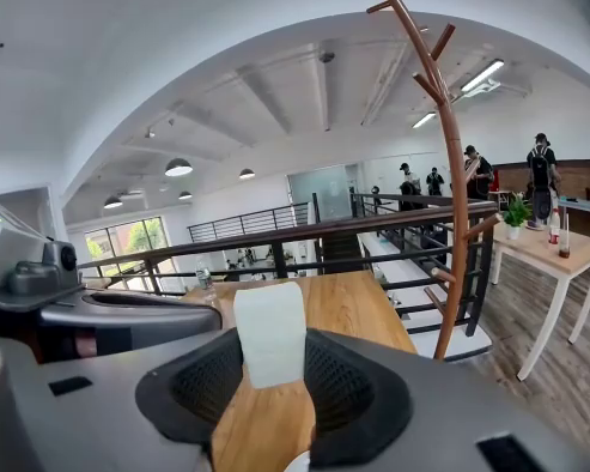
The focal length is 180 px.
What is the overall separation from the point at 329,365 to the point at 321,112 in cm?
532.1

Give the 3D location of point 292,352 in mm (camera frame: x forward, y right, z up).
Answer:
(88, 0, -64)

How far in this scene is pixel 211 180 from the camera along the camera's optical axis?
19.293 feet

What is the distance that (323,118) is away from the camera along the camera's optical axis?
176.13 inches

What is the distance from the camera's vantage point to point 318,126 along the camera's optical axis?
5115 mm

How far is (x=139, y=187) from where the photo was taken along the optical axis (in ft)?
14.03

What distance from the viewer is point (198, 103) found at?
9.025 ft

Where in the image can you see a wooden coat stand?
(457, 173)

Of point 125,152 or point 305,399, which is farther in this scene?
point 125,152

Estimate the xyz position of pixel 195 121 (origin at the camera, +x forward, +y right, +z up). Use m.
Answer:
(3.025, -1.955, 2.361)

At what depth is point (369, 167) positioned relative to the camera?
5.33 metres

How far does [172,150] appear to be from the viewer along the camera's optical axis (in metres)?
3.64

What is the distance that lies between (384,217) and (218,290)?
953 millimetres

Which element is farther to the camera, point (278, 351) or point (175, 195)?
point (175, 195)

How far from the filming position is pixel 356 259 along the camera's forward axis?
3.250 feet

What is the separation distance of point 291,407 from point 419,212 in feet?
3.22

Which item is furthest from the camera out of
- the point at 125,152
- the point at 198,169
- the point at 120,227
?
the point at 198,169

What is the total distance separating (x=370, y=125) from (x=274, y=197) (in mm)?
3795
